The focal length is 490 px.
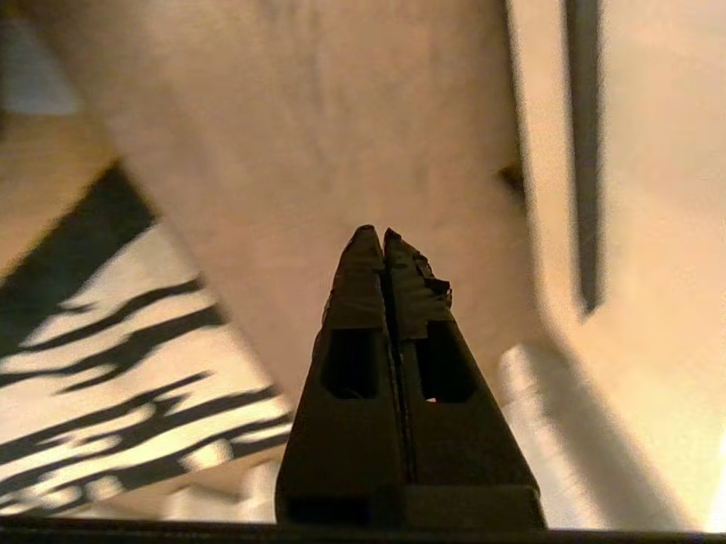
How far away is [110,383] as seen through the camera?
0.751 meters

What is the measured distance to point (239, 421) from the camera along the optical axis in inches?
33.76

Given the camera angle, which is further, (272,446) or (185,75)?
(272,446)

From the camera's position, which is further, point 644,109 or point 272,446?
point 272,446

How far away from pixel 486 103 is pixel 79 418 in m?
0.791

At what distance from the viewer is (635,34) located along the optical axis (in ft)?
0.866

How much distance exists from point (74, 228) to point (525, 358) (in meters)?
0.718

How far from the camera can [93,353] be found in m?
0.714

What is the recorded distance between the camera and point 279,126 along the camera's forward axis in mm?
586

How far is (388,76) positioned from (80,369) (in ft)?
2.036

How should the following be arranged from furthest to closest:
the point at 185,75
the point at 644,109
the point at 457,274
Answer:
the point at 457,274 > the point at 185,75 > the point at 644,109

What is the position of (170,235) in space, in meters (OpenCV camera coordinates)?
(-0.258, -0.049, 0.637)

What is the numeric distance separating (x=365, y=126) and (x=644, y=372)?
0.398 meters

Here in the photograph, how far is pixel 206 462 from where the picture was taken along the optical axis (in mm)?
900

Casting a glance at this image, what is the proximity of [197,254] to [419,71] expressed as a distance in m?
0.372

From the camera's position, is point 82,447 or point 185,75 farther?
point 82,447

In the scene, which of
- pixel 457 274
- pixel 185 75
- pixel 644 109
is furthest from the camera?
pixel 457 274

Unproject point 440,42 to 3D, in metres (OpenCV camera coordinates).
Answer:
(0.088, -0.264, 0.565)

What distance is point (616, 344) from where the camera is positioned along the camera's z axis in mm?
452

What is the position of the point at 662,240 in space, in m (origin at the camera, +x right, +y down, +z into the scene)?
(0.186, -0.020, 0.314)

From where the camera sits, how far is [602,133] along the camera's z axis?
330mm

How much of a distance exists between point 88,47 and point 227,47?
14.6cm

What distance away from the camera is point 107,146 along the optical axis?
0.559m
